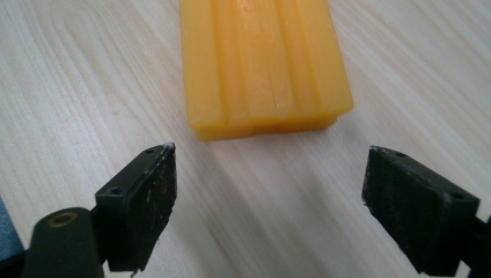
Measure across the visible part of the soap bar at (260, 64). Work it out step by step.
True size ≈ 6.9 cm
Endpoints: (183, 71), (341, 58)
Size in the image = √((341 − 183)² + (71 − 58)²) = 159 px
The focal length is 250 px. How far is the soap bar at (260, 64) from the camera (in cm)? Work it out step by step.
Depth = focal length × true size / size in the image = 250 × 6.9 / 159 = 10.8 cm
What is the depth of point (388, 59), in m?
0.15
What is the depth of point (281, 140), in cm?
13.2
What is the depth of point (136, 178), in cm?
6.8
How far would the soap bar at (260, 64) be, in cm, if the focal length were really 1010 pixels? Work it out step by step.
Depth = focal length × true size / size in the image = 1010 × 6.9 / 159 = 43.8 cm
